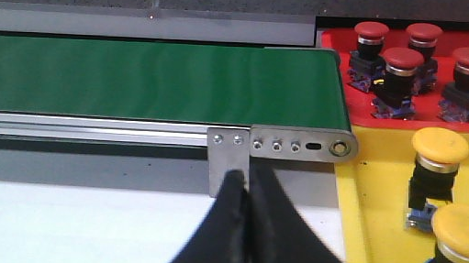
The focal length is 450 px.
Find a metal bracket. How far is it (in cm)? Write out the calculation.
Location: (229, 143)
Edge pixels: (208, 162), (248, 162)
Apparent span = 248 − 208 = 40 px
Actual span ≈ 3.1 cm
Distance from the camera = focal length × actual span / apparent span = 450 × 3.1 / 40 = 34.9 cm
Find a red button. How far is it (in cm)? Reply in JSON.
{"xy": [400, 58], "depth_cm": 43.3}
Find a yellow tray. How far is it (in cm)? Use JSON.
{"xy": [386, 253], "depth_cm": 32.1}
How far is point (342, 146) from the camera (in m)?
0.34
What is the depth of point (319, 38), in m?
0.63
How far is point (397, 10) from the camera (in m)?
0.59
